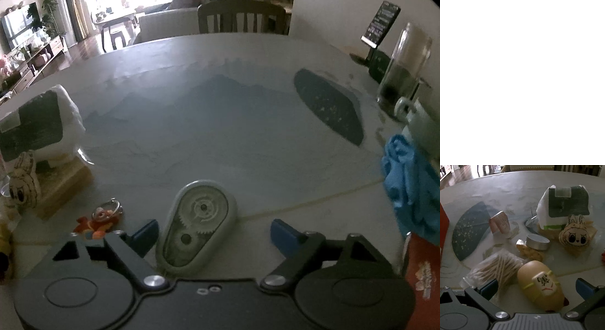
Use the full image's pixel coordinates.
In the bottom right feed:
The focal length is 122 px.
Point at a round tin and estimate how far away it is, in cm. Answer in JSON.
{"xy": [537, 241], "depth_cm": 18.8}
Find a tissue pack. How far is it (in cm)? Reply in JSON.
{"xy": [564, 205], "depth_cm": 18.3}
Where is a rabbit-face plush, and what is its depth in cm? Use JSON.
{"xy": [576, 235], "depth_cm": 17.3}
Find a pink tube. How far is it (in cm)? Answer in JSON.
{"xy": [500, 223], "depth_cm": 20.1}
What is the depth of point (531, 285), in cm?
13.7
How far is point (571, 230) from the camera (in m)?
0.174
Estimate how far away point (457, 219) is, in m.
0.259
